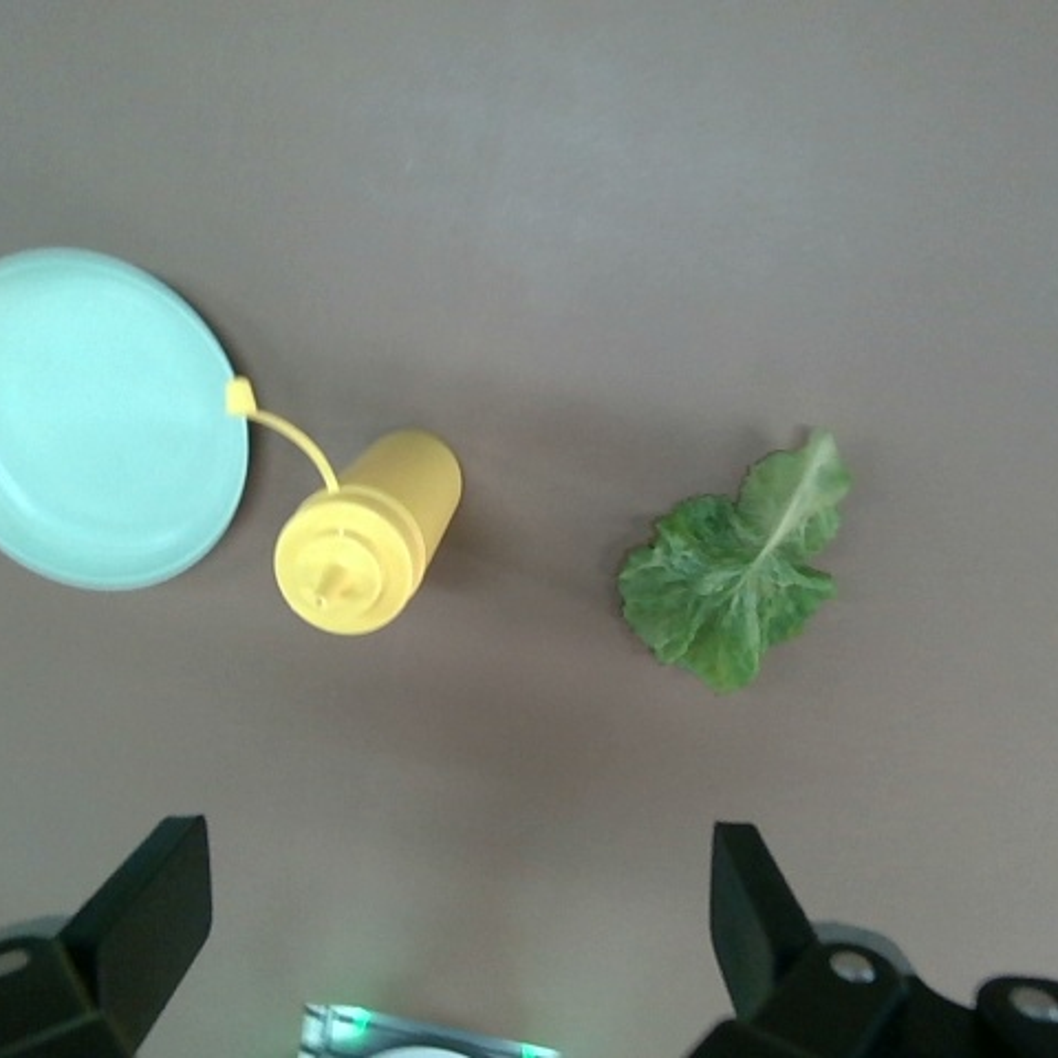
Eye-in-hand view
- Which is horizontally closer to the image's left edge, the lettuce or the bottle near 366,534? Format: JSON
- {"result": "the bottle"}
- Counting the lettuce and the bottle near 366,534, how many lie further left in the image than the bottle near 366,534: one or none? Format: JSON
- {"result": "none"}
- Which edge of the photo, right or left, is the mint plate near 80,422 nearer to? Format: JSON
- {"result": "left"}
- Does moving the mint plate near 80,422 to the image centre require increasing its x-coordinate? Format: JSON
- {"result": "yes"}
